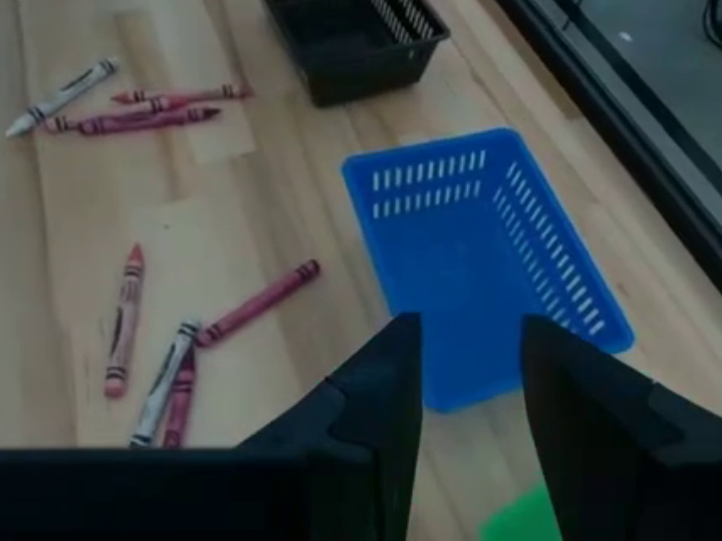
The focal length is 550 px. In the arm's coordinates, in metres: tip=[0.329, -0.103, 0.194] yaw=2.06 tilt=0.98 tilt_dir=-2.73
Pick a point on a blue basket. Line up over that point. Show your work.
Blue basket: at (479, 256)
Where the gripper would land: (396, 512)
Error right in the picture ~ 0.048 m
Error up in the picture ~ 0.151 m
Picture right, in the arm's axes = (cos(yaw), sin(yaw)) = (cos(2.06), sin(2.06)) = (-0.470, 0.883)
Picture up, in the arm's axes = (-sin(yaw), cos(yaw)) = (-0.883, -0.470)
Move = error right * picture right + error up * picture up = 0.048 * (-0.470, 0.883) + 0.151 * (-0.883, -0.470) = (-0.156, -0.029) m
Target = tip + move = (0.329, -0.103) + (-0.156, -0.029) = (0.173, -0.132) m
Distance to move = sqrt((-0.156)**2 + (-0.029)**2) = 0.159 m
Lined up before the move (within 0.02 m)? 0.159 >= 0.02, so no
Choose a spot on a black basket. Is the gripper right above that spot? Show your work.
Black basket: at (345, 10)
Where the gripper would land: (396, 512)
Error right in the picture ~ -0.059 m
Error up in the picture ~ 0.388 m
Picture right, in the arm's axes = (cos(yaw), sin(yaw)) = (cos(2.06), sin(2.06)) = (-0.470, 0.883)
Picture up, in the arm's axes = (-sin(yaw), cos(yaw)) = (-0.883, -0.470)
Move = error right * picture right + error up * picture up = -0.059 * (-0.470, 0.883) + 0.388 * (-0.883, -0.470) = (-0.315, -0.234) m
Target = tip + move = (0.329, -0.103) + (-0.315, -0.234) = (0.014, -0.337) m
Distance to move = sqrt((-0.315)**2 + (-0.234)**2) = 0.392 m
Lined up (within 0.02 m)? 0.392 >= 0.02, so no
